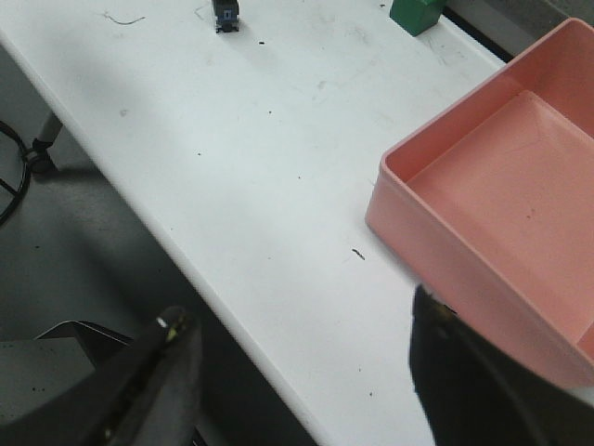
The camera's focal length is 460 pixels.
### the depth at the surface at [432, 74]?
approximately 22 in

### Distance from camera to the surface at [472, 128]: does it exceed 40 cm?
yep

